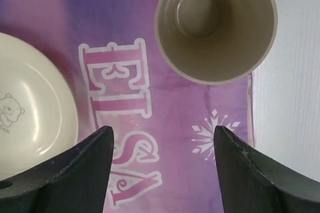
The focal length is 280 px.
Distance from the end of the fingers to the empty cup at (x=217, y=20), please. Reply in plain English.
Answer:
I estimate 20.5 centimetres.
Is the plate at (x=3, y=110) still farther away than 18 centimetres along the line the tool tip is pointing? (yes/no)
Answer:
No.
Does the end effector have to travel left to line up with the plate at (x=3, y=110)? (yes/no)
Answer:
Yes.
